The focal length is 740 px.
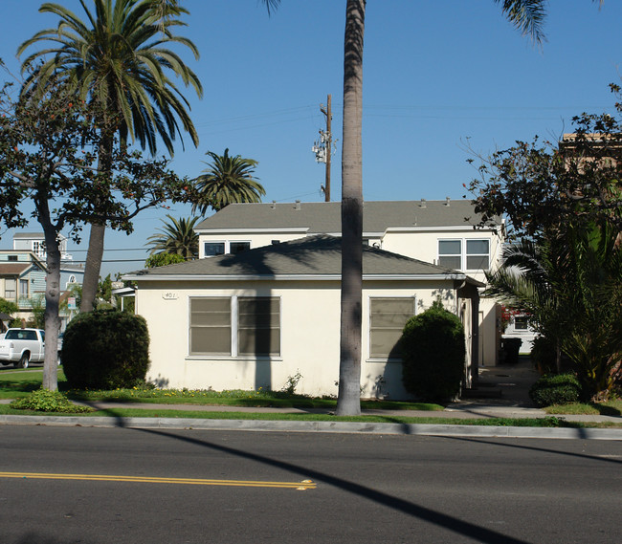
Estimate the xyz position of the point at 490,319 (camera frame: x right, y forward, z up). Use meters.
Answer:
(8.21, 33.72, -2.19)

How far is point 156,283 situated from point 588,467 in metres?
13.0

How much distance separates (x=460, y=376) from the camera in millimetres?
17578

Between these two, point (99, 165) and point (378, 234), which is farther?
point (378, 234)

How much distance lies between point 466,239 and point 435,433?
22.8 meters

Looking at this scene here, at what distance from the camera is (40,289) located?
61.9m

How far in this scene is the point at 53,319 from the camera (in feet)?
54.2

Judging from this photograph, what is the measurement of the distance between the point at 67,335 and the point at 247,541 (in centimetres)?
1469

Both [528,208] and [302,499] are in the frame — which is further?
[528,208]

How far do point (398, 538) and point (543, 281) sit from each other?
12679mm

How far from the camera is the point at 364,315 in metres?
18.9

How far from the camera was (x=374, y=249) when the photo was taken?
21.5 m

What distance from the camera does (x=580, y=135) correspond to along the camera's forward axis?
14.4m

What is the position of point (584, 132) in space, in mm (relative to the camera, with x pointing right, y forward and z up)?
(5366, 14469, 2744)

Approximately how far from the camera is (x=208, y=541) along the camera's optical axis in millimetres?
6270

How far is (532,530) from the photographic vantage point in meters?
6.67

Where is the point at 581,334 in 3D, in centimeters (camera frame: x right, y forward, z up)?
(603, 1644, -139)

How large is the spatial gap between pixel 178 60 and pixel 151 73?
54.6 inches

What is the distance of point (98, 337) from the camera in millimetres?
19031

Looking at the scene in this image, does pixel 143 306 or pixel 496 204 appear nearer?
pixel 496 204

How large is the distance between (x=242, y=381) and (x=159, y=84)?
11719 mm

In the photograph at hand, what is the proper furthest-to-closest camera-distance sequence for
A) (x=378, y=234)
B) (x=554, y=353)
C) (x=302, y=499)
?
(x=378, y=234), (x=554, y=353), (x=302, y=499)

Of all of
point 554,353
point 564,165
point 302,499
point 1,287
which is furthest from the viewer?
point 1,287
